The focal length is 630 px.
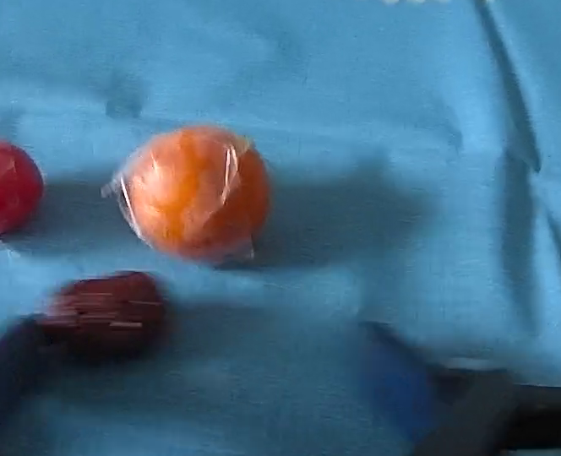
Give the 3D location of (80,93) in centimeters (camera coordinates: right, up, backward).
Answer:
(-7.5, 5.0, -22.5)

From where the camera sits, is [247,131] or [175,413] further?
[247,131]

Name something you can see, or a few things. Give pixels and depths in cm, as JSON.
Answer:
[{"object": "dark red fruit", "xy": [117, 306], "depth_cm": 15.4}, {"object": "wrapped orange fruit", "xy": [198, 204], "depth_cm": 16.1}]

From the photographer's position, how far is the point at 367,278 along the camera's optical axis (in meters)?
0.179

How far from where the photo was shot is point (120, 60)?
0.240 m

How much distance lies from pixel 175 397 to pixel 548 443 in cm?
9.5

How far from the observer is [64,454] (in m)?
0.136

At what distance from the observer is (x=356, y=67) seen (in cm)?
24.7

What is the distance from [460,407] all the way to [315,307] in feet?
0.287

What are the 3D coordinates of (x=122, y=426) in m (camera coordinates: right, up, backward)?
(-0.037, -0.048, -0.143)

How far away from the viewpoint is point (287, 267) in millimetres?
179

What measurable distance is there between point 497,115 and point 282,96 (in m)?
0.084

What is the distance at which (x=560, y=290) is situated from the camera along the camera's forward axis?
0.593 feet

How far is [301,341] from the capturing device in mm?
164

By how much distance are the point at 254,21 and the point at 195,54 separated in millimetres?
37

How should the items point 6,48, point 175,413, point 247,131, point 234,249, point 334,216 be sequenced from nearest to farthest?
point 175,413 → point 234,249 → point 334,216 → point 247,131 → point 6,48

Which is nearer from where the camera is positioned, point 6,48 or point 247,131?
point 247,131

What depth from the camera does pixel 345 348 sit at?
0.538 ft
